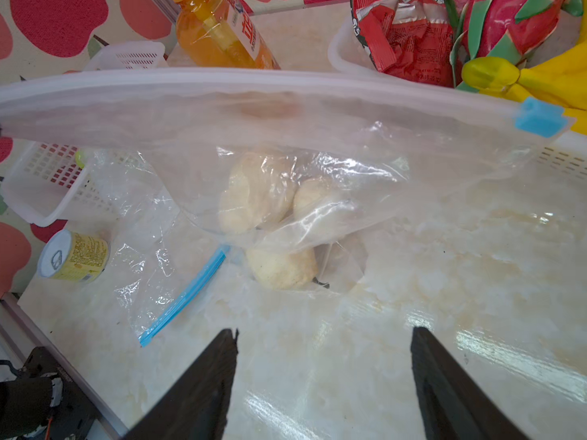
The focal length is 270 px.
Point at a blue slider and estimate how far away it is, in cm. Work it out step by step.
Location: (540, 120)
Edge pixels: (519, 111), (570, 127)
Size in pixels = √((570 - 519)² + (127 - 111)²) = 53 px
Actual size ≈ 2.0 cm
Depth = focal length × actual size / size in pixels = 270 × 2.0 / 53 = 10.2 cm
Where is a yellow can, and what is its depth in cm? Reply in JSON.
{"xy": [72, 254], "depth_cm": 43.8}
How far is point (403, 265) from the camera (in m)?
0.296
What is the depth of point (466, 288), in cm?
26.7
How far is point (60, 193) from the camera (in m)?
0.577
